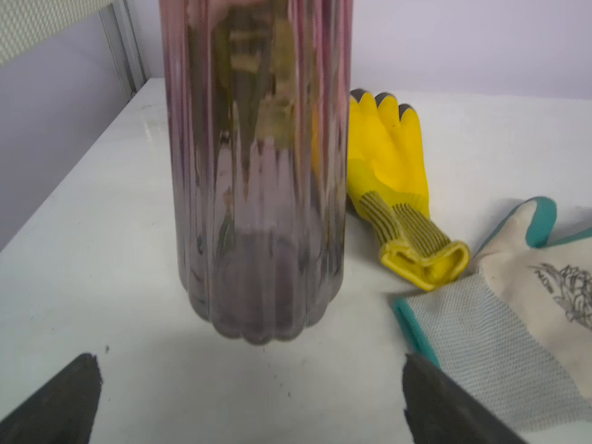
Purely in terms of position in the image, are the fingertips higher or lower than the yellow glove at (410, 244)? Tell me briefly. The fingertips are lower in the image.
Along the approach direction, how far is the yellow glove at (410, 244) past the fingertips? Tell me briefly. About 0.096 m.
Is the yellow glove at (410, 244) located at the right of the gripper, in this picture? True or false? True.
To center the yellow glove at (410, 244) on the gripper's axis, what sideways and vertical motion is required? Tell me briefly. Go 0.098 m to the right and 0.022 m down.
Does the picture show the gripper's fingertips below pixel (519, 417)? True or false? False.
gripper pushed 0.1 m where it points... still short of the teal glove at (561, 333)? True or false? False.
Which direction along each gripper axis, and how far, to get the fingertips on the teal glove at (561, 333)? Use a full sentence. You'd move 0.169 m to the right, 0.050 m down and 0.056 m forward.
